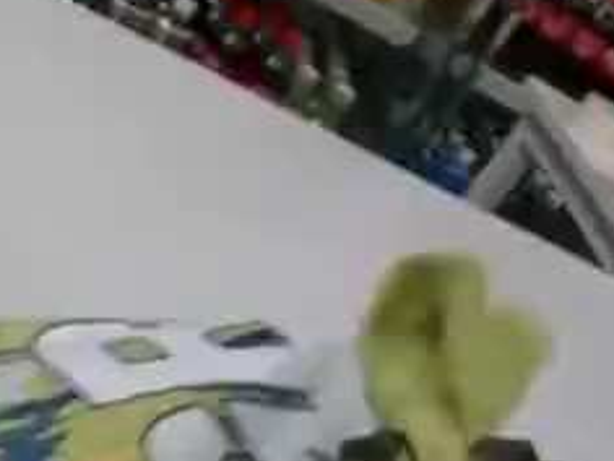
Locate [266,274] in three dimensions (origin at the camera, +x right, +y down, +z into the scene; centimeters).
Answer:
(-1.9, 2.3, 44.3)

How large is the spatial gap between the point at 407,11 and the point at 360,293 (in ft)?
3.193

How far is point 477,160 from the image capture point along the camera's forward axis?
1532 mm

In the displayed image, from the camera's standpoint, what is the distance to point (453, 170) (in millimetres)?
1529

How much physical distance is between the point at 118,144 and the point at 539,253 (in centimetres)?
37.7

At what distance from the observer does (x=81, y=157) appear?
1.424 ft

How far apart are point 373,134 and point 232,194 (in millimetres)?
948

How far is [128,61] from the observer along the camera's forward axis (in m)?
0.543

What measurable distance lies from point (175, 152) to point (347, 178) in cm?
14.3

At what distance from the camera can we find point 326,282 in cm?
46.8

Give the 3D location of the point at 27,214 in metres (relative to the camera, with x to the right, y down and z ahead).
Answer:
(-0.118, -0.006, 0.378)

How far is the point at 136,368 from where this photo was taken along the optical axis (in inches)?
12.68

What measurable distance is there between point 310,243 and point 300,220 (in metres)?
0.021

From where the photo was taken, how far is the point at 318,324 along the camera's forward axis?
1.419 feet

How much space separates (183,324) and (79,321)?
0.162ft

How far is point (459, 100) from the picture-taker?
4.372 ft

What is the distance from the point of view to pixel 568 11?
1.427m

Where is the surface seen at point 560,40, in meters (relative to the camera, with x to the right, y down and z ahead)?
(0.437, -0.325, 1.444)
